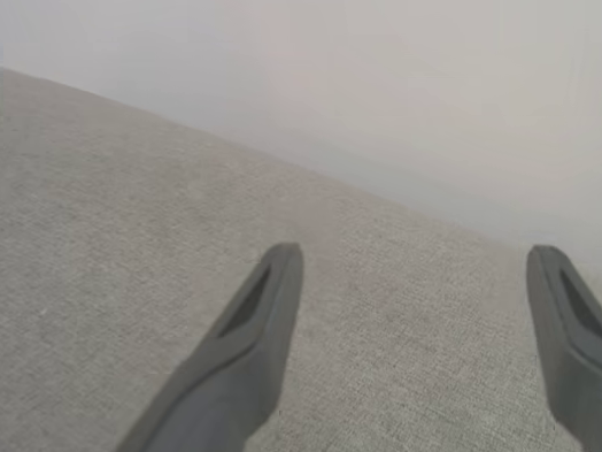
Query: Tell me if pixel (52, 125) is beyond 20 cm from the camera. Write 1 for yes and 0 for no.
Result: 1
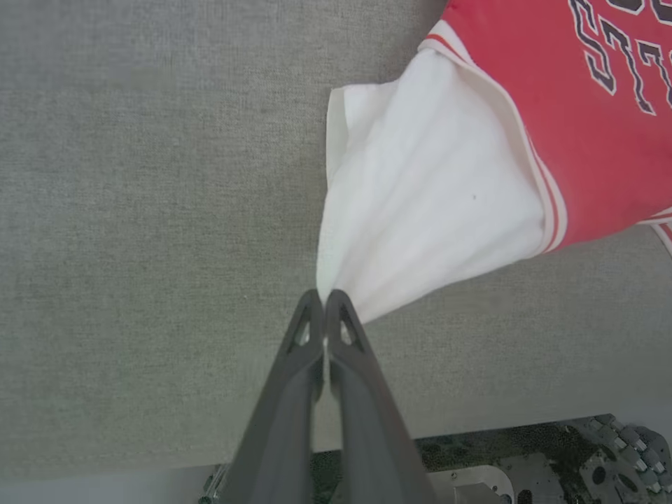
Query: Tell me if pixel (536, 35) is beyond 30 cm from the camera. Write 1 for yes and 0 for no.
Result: 0
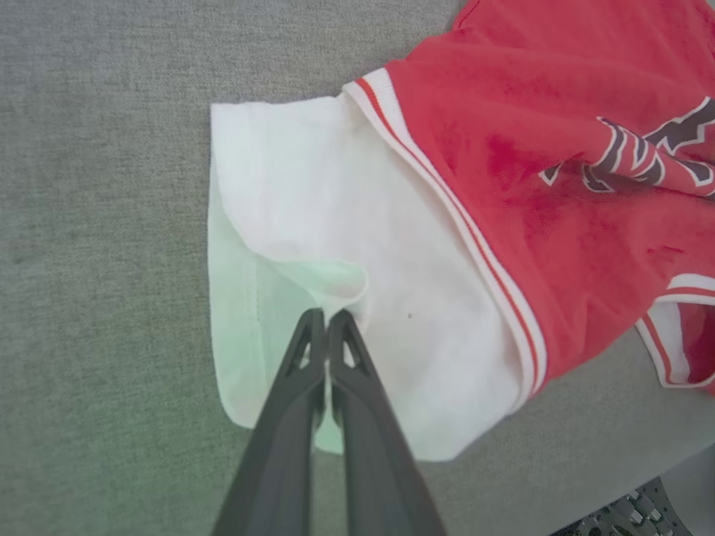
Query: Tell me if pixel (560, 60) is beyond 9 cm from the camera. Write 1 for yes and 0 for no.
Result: 1
